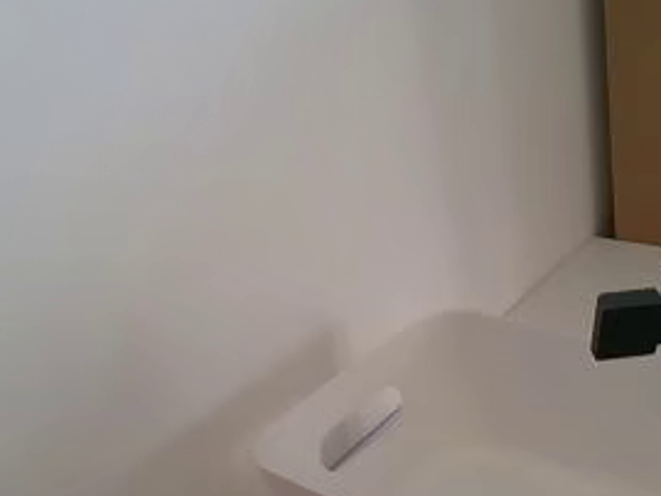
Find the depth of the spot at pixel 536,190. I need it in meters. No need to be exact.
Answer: Approximately 0.89 m.
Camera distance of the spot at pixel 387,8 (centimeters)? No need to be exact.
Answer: It's 69 cm away.
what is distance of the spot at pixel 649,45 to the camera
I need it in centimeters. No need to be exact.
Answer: 87 cm, roughly.
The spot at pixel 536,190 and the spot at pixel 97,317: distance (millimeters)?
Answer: Approximately 474 mm.
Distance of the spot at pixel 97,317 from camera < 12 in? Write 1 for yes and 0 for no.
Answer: 0
